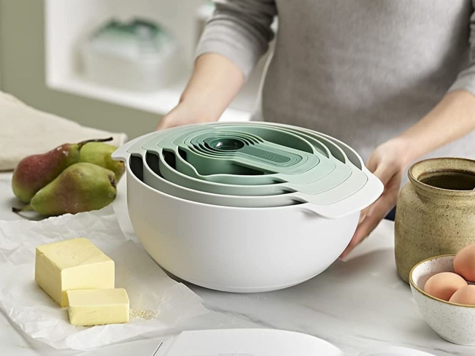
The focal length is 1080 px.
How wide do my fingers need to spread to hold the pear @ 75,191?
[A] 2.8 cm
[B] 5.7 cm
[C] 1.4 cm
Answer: [B] 5.7 cm
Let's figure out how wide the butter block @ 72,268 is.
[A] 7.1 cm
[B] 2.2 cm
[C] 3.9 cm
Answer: [A] 7.1 cm
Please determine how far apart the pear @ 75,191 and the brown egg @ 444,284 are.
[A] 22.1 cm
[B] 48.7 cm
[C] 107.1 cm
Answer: [B] 48.7 cm
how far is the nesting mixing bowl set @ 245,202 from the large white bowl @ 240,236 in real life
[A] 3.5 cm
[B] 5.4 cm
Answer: [A] 3.5 cm
